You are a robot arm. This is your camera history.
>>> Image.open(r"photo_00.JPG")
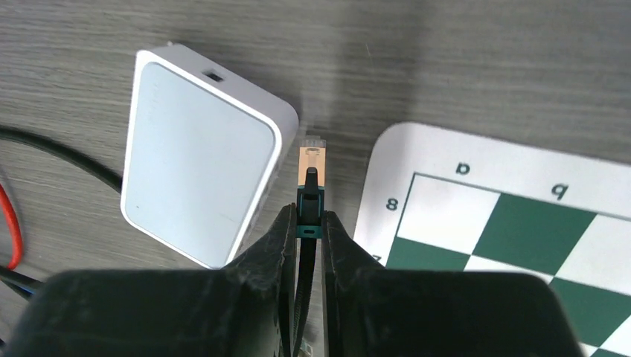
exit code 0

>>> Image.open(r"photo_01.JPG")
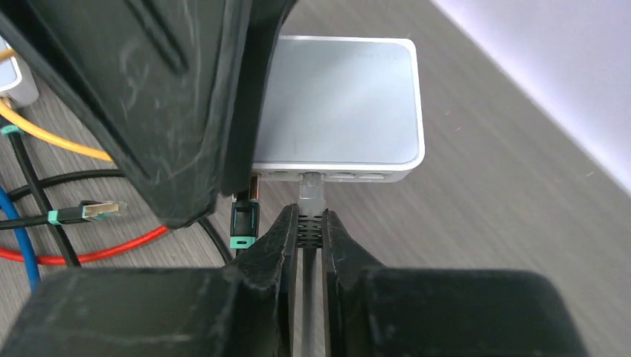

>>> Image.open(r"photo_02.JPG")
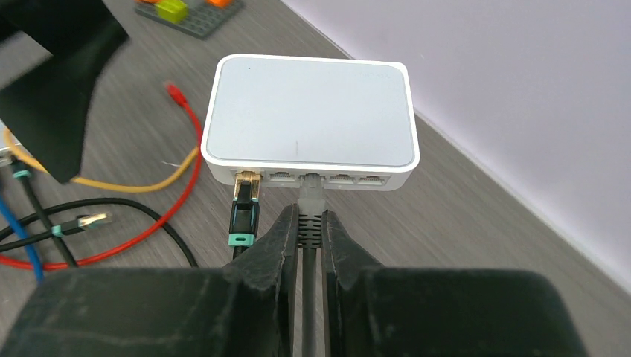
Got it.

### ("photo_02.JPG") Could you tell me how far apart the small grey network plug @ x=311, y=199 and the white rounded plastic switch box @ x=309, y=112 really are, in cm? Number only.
4.3

